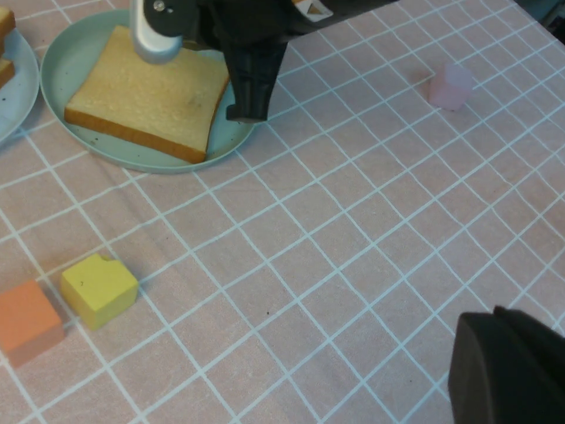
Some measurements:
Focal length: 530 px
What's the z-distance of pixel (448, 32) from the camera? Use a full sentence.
Pixel (448, 32) is at a depth of 76cm.
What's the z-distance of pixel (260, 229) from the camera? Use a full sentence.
Pixel (260, 229) is at a depth of 47cm.
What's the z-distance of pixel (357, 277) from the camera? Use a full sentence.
Pixel (357, 277) is at a depth of 48cm.
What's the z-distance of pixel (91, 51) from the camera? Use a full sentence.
Pixel (91, 51) is at a depth of 51cm.
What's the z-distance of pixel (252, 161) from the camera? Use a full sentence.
Pixel (252, 161) is at a depth of 51cm.
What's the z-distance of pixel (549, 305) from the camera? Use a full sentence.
Pixel (549, 305) is at a depth of 54cm.
